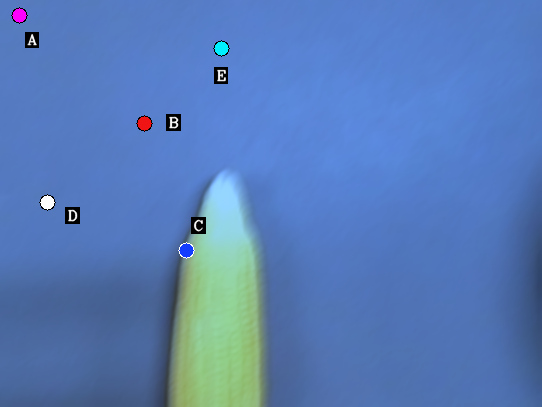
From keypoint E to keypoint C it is 113 mm.
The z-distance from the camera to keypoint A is 440 mm.
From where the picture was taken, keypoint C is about 447 mm away.
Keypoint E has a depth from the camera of 449 mm.
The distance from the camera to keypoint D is 442 mm.
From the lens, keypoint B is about 446 mm away.
